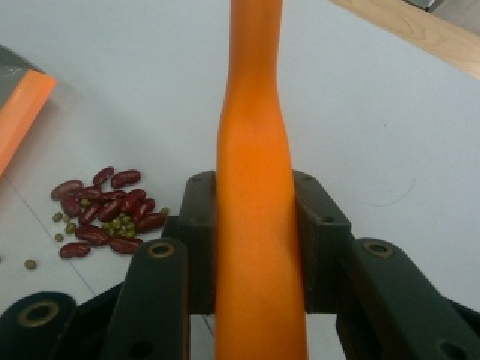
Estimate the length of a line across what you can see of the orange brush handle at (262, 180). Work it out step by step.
Real size ~ 2.1 cm
Edge pixels: (218, 180), (291, 180)
Size in pixels = 291 - 218 = 73 px
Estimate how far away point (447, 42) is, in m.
0.310
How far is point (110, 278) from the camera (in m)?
0.158
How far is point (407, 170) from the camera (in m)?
0.202
